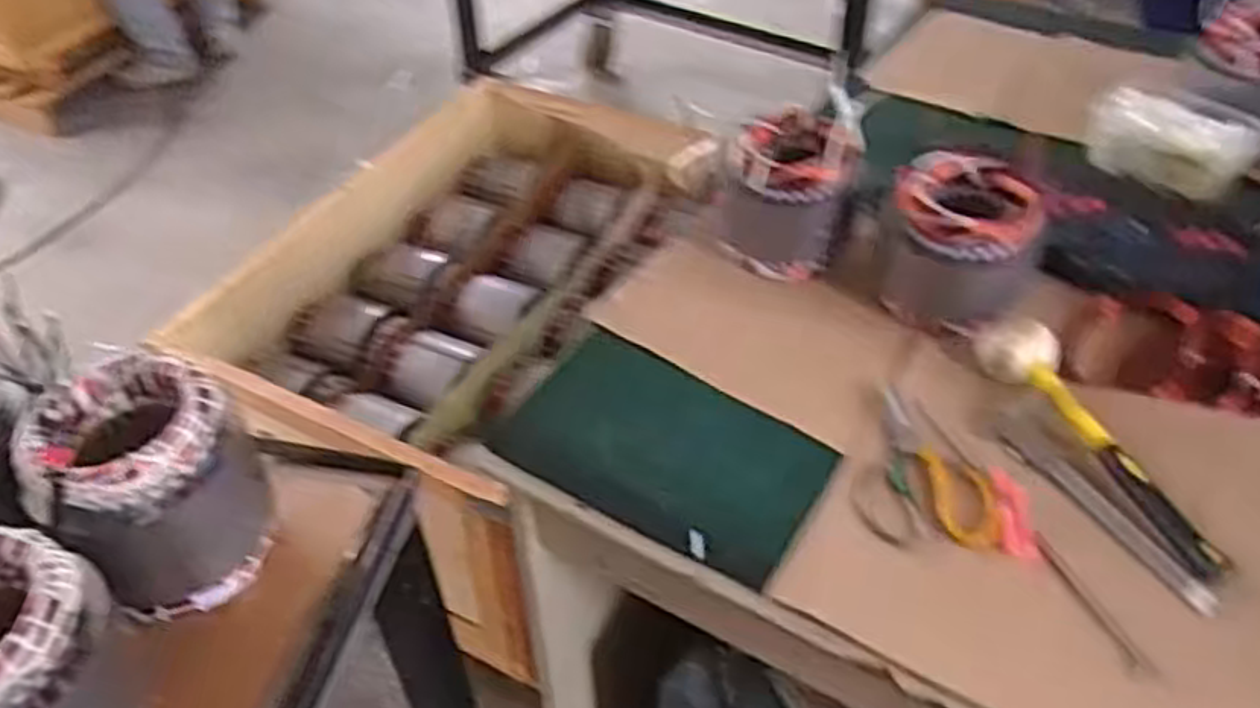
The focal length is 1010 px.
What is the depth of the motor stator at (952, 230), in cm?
102.5
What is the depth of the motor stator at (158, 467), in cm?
75.9
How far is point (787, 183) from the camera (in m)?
1.026
